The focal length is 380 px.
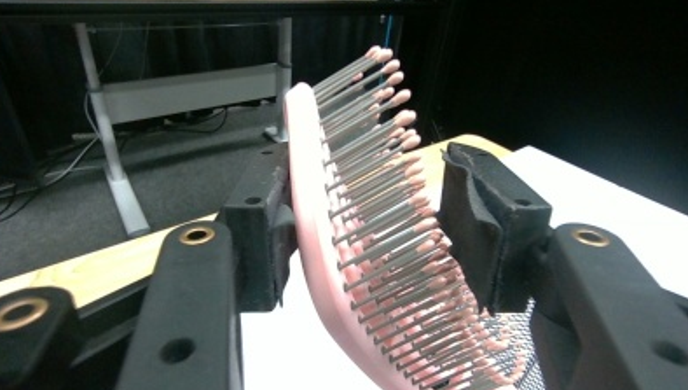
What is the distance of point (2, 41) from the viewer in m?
1.264

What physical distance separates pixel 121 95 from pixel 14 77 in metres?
0.357

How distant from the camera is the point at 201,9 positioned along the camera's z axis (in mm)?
871

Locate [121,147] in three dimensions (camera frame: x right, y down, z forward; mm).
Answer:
(-1027, -218, 1735)

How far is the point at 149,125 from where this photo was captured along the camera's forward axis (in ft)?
5.892

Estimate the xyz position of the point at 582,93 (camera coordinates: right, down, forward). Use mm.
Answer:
(699, -297, 1100)

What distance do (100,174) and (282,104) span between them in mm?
832

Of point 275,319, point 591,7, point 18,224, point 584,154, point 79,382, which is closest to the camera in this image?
point 79,382

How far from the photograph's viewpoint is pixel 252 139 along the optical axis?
1931mm

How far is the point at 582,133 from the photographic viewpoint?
1127mm

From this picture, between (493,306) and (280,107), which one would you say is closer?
(493,306)

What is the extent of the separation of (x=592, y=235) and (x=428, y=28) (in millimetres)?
1411

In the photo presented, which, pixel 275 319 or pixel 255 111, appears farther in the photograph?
pixel 255 111

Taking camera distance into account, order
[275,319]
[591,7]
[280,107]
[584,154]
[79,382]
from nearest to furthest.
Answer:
1. [79,382]
2. [275,319]
3. [591,7]
4. [584,154]
5. [280,107]

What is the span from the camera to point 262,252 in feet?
0.260

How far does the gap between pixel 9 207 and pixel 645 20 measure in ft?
6.840

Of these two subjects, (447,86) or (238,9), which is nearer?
(238,9)

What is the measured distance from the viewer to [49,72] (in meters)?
1.410

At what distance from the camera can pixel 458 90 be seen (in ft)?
4.710

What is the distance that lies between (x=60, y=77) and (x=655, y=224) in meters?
1.845

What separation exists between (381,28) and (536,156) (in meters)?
2.002

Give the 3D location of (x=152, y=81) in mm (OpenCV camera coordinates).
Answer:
(-734, -436, 1441)

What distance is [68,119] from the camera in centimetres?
155.6
